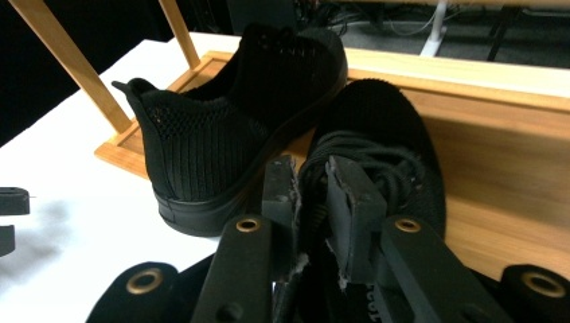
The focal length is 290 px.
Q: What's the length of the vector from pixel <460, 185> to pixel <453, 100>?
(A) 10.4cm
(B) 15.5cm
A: (A) 10.4cm
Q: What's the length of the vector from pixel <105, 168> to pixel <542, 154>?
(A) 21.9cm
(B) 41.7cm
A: (B) 41.7cm
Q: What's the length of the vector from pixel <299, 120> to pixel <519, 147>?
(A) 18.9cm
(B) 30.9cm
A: (A) 18.9cm
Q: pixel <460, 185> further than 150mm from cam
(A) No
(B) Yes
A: (B) Yes
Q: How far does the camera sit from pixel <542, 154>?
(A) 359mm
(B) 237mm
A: (B) 237mm
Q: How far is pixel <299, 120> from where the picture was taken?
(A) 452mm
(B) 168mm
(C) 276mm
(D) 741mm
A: (C) 276mm
